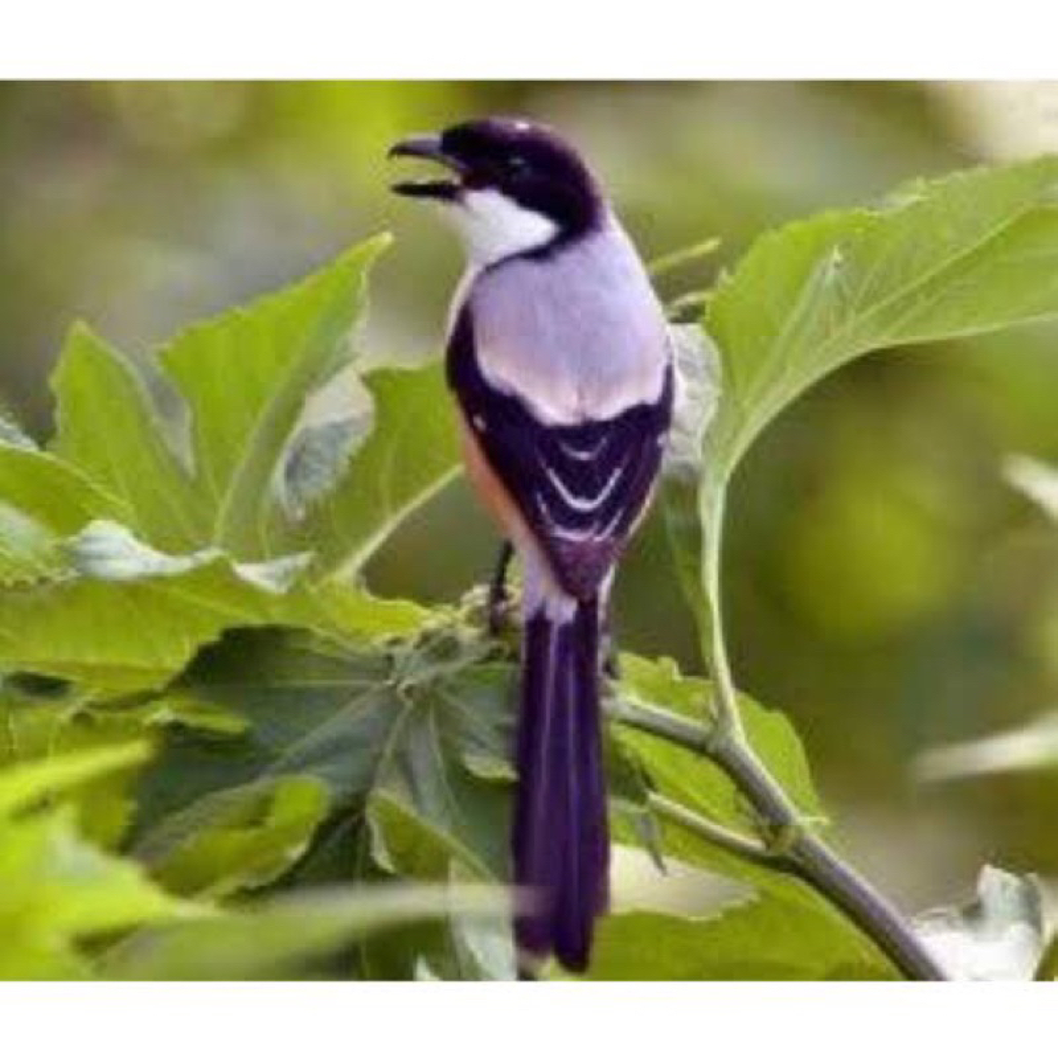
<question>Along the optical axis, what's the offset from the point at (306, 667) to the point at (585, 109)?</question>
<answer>Approximately 39 centimetres.</answer>
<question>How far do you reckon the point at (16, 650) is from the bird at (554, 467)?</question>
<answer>Approximately 19 centimetres.</answer>
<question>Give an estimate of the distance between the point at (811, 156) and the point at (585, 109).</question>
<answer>Approximately 19 centimetres.</answer>
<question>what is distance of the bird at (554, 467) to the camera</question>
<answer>Approximately 134 centimetres.</answer>
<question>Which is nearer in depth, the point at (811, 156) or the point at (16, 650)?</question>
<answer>The point at (16, 650).</answer>
